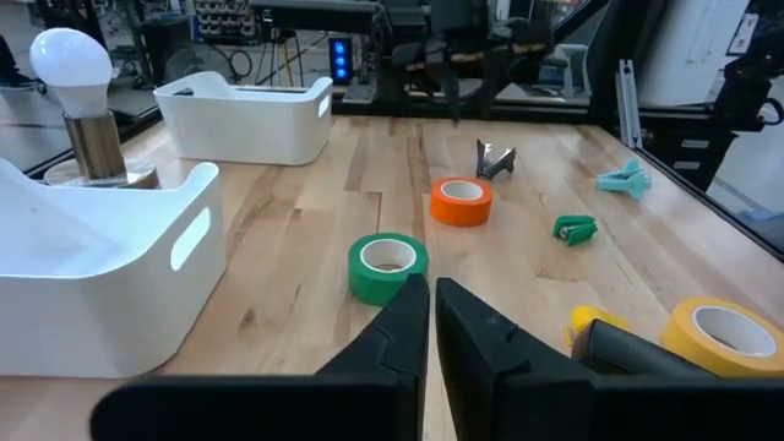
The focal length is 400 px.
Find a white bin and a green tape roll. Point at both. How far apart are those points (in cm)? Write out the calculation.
White bin: pixel (113, 250), depth ~ 32.1 cm
Green tape roll: pixel (387, 255), depth ~ 32.0 cm
Difference across the image ~ 22.4 cm
Depth difference = 32.1 - 32.0 = 0.1 cm
Straight-line distance = sqrt(difference across the image**2 + depth difference**2) = sqrt(22.4**2 + 0.1**2) = 22.4 cm
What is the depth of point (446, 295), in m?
0.093
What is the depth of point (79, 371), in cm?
22.2
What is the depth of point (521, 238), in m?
0.375
